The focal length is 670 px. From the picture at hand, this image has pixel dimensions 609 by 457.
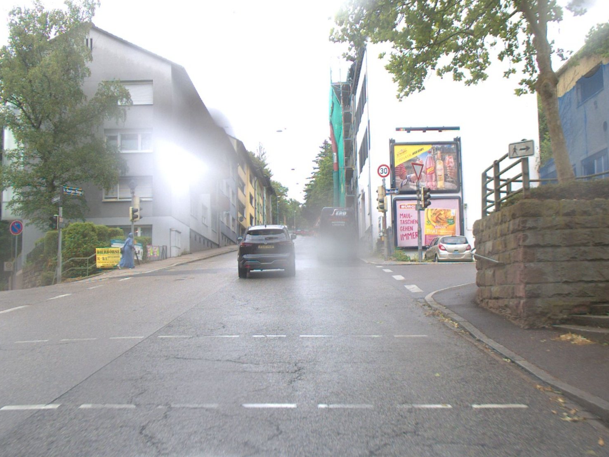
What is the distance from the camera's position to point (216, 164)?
184ft

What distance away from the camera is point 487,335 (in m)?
9.66

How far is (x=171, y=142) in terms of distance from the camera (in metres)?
40.2

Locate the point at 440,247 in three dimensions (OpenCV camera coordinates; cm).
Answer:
(636, 84, 3109)

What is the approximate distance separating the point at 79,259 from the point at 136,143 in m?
12.8

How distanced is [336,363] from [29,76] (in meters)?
29.7

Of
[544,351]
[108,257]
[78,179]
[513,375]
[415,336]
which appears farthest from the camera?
[78,179]

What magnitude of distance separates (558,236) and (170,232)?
31.8 meters

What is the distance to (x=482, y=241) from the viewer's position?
12551 mm

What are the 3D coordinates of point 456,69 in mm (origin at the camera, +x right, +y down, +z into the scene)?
(3863, -3834, 16874)

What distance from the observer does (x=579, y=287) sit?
1004 centimetres

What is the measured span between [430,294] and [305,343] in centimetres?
645

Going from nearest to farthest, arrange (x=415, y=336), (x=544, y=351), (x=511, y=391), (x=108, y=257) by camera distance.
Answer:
(x=511, y=391) < (x=544, y=351) < (x=415, y=336) < (x=108, y=257)

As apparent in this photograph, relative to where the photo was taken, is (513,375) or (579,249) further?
(579,249)

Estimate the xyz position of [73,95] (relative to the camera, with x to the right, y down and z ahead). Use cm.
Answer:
(-1279, -702, 3693)

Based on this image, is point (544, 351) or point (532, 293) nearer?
point (544, 351)

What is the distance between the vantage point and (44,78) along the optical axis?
33.4m

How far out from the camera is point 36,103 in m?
35.0

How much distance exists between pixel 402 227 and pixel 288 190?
18.7m

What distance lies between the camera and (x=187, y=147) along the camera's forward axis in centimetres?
4496

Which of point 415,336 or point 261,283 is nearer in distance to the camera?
point 415,336

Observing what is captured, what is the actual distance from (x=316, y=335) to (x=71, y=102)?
98.8ft

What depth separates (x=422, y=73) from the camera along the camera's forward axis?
51.9 ft
